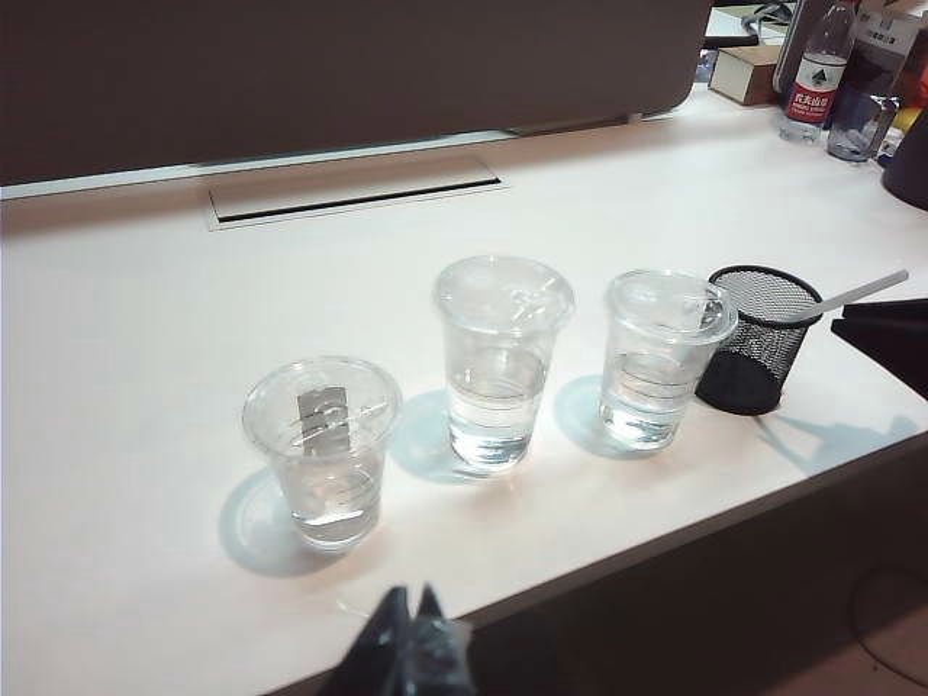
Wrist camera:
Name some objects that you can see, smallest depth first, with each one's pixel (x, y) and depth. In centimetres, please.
- clear plastic cup: [324, 425], 40.9 cm
- clear plastic cup: [502, 316], 42.8 cm
- clear plastic cup: [667, 326], 46.4 cm
- black mesh pen holder: [747, 374], 56.3 cm
- black partition panel: [90, 86], 75.4 cm
- clear glass mug: [860, 123], 101.4 cm
- plastic water bottle: [825, 57], 102.4 cm
- brown cardboard box: [744, 74], 120.8 cm

